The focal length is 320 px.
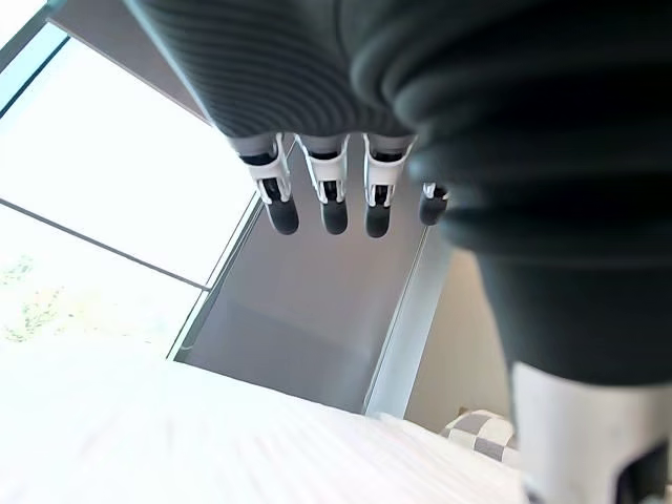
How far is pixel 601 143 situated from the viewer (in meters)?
0.045

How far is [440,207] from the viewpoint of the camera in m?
0.172

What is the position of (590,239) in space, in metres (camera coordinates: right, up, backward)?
(0.037, 0.003, -0.048)

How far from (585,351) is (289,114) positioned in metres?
0.086

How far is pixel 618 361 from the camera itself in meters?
0.052

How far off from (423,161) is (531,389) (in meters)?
0.050

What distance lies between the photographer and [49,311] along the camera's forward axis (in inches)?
58.12

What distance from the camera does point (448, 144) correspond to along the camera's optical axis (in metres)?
0.059

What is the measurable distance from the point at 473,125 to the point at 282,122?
58 millimetres

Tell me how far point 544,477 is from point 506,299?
0.117 feet

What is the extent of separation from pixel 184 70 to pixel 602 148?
8.7 cm

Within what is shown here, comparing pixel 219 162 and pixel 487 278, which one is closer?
pixel 487 278

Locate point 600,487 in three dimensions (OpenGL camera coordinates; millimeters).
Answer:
(45, -40, -56)

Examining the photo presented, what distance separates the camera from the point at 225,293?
1.764 meters

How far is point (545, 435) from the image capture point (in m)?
0.062

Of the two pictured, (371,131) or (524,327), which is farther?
(371,131)

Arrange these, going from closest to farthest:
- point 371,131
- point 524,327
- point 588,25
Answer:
1. point 588,25
2. point 524,327
3. point 371,131

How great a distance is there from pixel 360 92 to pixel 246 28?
0.026 meters

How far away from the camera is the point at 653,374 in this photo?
50 mm

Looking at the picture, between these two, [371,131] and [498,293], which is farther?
[371,131]

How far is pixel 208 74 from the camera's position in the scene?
0.074m

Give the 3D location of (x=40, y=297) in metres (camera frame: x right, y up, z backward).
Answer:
(-1.404, -0.162, -1.456)

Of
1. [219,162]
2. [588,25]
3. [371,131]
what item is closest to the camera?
[588,25]
